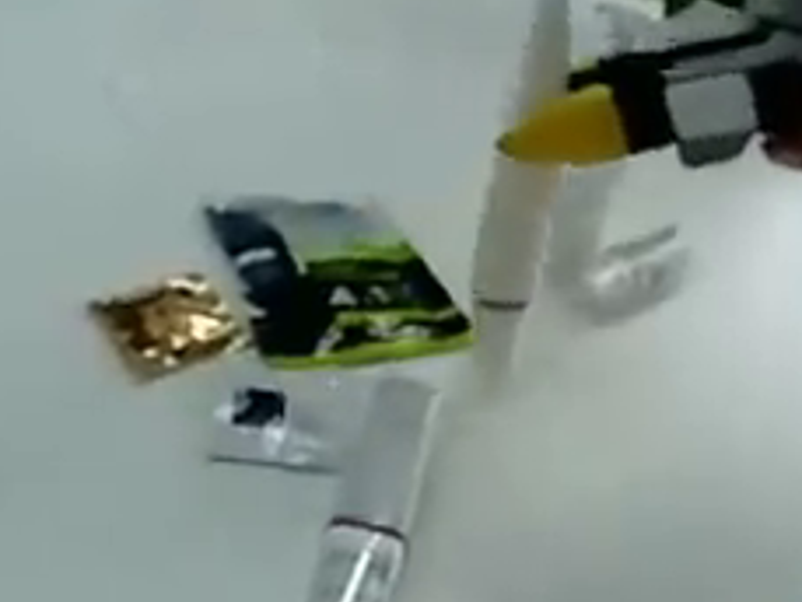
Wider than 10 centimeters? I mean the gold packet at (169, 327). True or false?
false
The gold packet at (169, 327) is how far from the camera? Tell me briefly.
35.8 centimeters, roughly.
